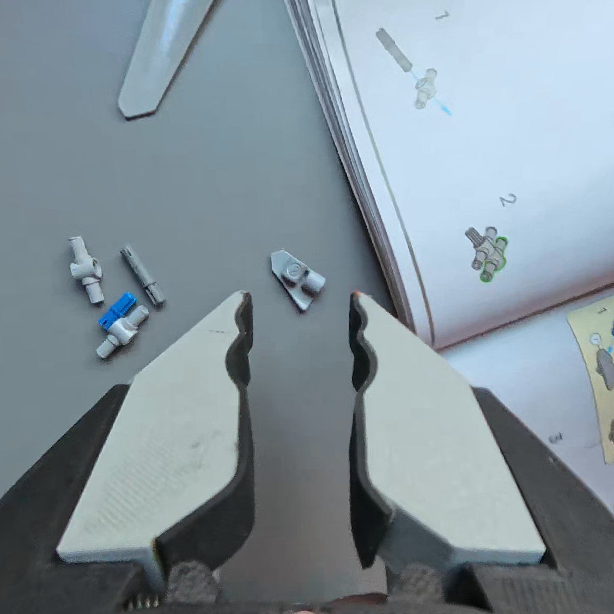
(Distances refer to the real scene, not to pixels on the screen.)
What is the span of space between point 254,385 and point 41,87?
0.429ft

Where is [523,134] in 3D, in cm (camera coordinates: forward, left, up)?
(15.9, -7.6, 5.9)

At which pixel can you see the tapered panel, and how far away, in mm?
(170, 25), 160 mm

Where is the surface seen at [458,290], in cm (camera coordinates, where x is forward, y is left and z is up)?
(15.3, -5.2, 0.5)

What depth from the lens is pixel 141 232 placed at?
0.542ft

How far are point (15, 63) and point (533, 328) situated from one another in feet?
0.695

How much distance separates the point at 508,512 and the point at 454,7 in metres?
0.167

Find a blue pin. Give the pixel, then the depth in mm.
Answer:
[125, 304], 163 mm

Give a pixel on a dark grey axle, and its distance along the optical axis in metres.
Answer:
[142,275], 0.163 metres

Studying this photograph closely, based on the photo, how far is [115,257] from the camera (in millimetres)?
165

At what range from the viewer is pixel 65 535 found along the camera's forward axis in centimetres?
6.2

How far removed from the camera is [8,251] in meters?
0.162

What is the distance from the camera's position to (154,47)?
0.160 m

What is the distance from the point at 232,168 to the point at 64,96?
6.3 cm

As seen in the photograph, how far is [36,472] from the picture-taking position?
7.2cm

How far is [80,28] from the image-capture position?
0.521 feet

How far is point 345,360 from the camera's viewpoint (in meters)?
0.174

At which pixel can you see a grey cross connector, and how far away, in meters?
[85, 268], 0.158 meters
